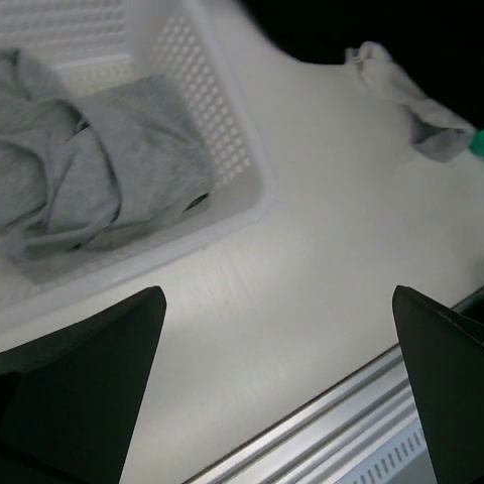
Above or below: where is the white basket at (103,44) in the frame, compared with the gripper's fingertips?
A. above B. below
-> A
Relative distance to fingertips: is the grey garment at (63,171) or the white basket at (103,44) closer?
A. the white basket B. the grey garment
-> B
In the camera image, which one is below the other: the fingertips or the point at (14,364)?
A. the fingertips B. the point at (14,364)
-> B
